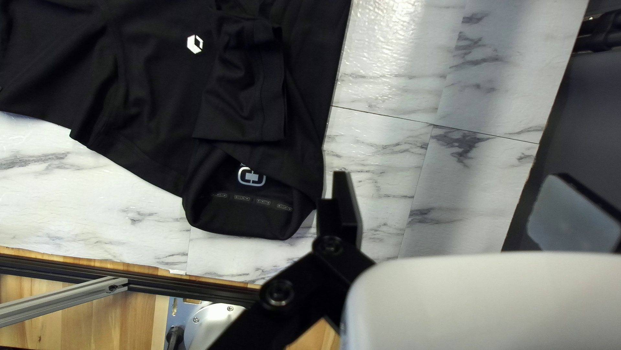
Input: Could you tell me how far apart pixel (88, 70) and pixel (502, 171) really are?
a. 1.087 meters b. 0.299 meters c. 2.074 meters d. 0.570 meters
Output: d
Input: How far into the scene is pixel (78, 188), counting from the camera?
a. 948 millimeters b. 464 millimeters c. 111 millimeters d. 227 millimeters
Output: b
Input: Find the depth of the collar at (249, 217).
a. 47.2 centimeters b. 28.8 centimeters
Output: a
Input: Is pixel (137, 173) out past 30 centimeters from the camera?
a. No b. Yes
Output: b
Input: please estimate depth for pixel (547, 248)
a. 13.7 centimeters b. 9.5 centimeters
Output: a
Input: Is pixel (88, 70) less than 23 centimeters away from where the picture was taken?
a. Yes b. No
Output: b
